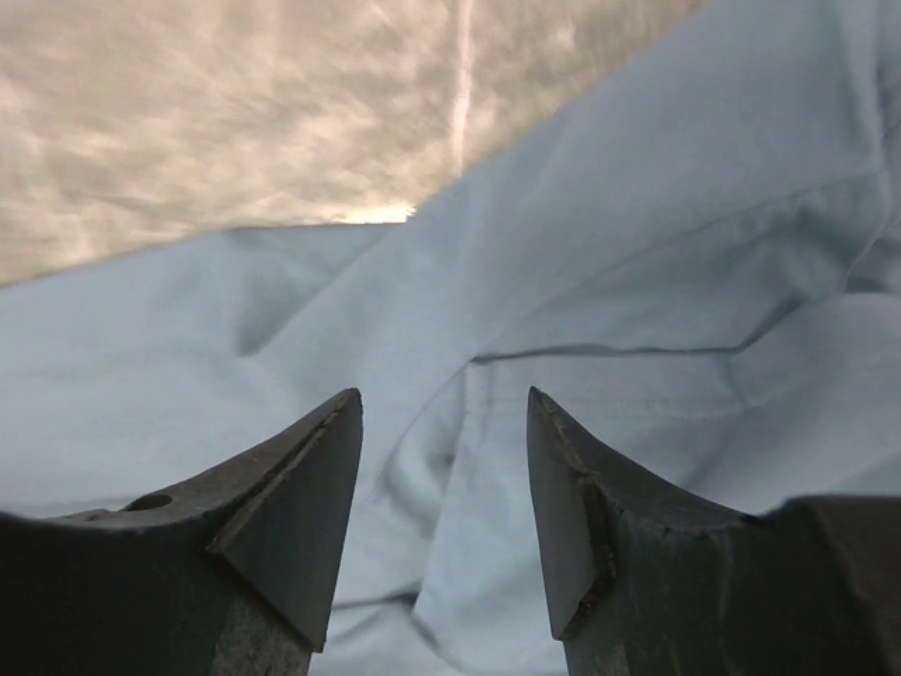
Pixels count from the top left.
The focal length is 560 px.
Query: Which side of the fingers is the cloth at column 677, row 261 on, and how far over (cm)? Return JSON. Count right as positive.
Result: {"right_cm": 8.7}
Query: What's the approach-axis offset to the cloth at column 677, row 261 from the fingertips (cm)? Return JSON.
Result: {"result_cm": 7.5}
